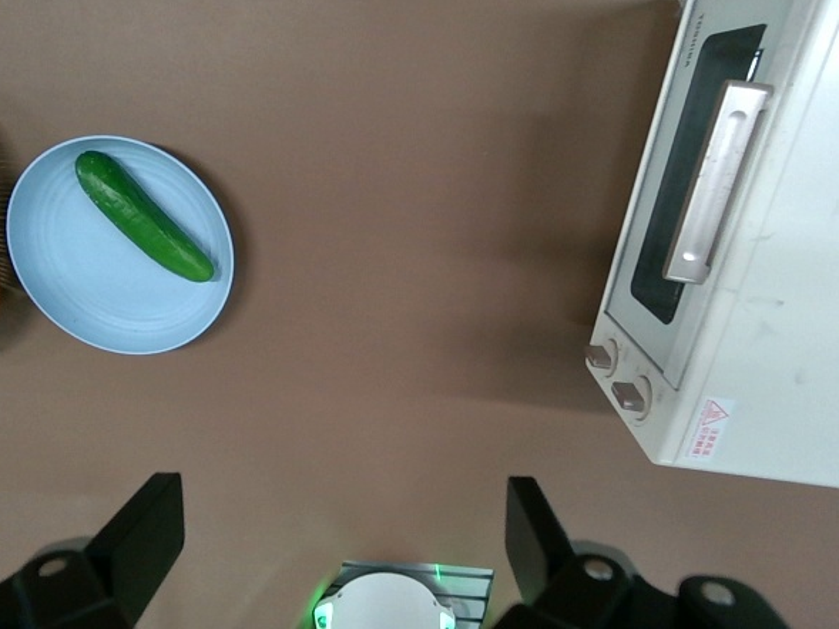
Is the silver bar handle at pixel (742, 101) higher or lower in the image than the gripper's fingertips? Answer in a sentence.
The silver bar handle at pixel (742, 101) is higher in the image.
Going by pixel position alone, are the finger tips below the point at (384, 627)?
No.
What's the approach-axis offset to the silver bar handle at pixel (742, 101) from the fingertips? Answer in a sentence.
Projected onto the approach axis, the distance from the fingertips to the silver bar handle at pixel (742, 101) comes to 21 centimetres.
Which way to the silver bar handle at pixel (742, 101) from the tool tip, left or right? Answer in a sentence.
To bring the tool in line with the silver bar handle at pixel (742, 101), nudge it right.
